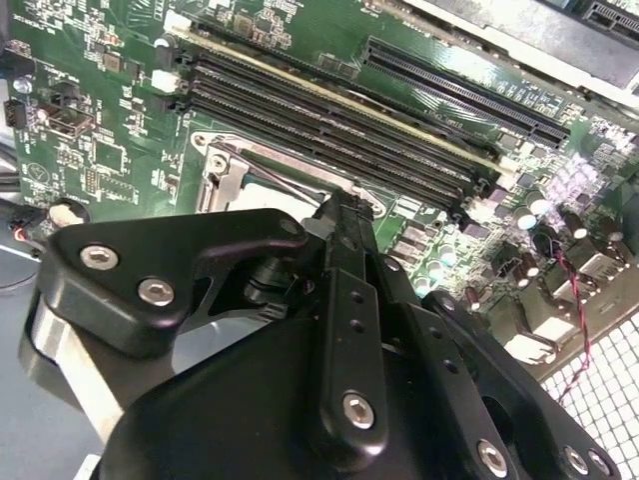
Compared with the point seen at <231, 184>, is the spot at pixel <275, 85> closer to the camera? Write 1 for yes and 0 for no. Answer: 1
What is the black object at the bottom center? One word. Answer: gripper
The spot at pixel <193, 146> or the spot at pixel <64, 286>: which one is nearer the camera? Answer: spot at pixel <64, 286>
How far apart are the point seen at <231, 184> and the spot at pixel <193, 146> in real space, point to point? [centimeters] Number only. Answer: 2.6
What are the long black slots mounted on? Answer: a green circuit board
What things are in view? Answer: circuit board, memory slots, CPU socket, wires, robot gripper
